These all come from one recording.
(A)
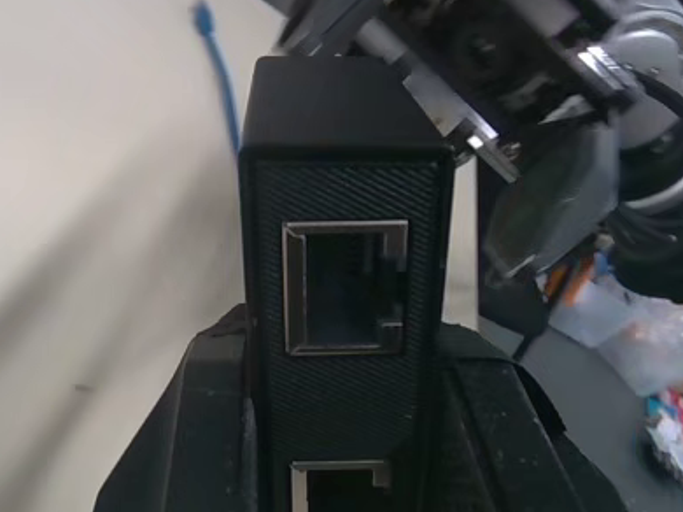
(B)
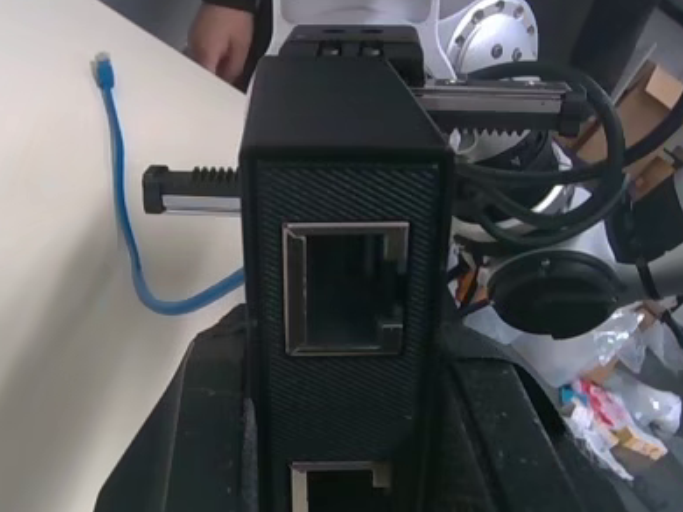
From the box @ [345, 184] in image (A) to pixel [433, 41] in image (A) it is 112 mm.
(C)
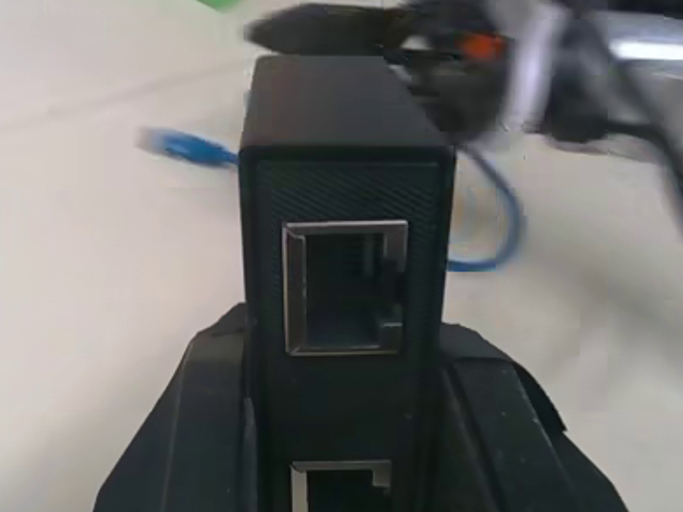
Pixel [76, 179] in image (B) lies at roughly 390 mm from the camera.
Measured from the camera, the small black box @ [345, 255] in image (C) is 71 mm away.
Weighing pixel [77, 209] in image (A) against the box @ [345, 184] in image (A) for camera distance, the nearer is the box @ [345, 184] in image (A).
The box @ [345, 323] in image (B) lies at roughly 75 mm from the camera.
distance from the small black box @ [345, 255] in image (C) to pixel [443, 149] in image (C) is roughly 14 mm
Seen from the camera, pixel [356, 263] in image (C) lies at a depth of 72 mm.
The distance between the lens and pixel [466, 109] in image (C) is 300 mm.
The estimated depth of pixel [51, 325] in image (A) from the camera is 251 mm.
